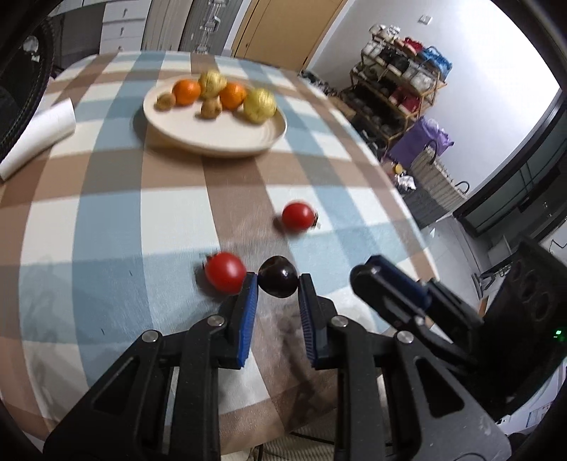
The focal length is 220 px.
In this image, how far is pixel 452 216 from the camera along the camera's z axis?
5.449 feet

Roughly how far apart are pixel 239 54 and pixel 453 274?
2706mm

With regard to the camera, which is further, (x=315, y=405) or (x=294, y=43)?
(x=294, y=43)

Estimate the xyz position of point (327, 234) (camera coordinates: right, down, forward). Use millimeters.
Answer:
(55, 13, 237)

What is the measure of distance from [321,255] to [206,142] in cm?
18.1

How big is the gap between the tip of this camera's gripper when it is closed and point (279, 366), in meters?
0.08

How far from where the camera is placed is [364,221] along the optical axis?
28.0 centimetres

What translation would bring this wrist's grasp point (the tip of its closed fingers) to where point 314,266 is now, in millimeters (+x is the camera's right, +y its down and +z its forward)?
(35, 7, 76)

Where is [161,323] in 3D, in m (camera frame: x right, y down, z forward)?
(-0.082, 0.070, 0.125)

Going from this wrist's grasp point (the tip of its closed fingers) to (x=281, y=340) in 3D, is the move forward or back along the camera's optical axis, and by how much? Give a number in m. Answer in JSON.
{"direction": "forward", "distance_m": 0.024}

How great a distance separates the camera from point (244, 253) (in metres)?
0.18

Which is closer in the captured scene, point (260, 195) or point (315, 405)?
point (315, 405)

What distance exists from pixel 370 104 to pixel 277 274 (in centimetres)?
175.3

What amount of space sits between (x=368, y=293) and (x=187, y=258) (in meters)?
0.14

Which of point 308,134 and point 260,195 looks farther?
point 308,134

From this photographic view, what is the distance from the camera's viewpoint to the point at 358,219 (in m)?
0.28

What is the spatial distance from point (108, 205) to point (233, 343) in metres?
0.17

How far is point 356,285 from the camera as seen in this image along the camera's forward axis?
132mm

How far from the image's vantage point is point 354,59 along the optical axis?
1.55 metres

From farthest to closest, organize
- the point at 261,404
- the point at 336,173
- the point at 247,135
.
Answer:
the point at 336,173
the point at 247,135
the point at 261,404

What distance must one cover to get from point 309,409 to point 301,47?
2623 millimetres

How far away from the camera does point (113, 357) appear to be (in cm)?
9.4

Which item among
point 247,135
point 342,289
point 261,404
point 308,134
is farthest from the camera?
point 308,134

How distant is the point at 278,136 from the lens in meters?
0.27

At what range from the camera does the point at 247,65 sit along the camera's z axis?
0.46 metres

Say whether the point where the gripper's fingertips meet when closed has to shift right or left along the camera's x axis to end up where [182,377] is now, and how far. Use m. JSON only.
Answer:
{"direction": "left", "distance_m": 0.028}

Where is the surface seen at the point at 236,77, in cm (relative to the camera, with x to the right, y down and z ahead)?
(-8.7, -30.6, 38.0)
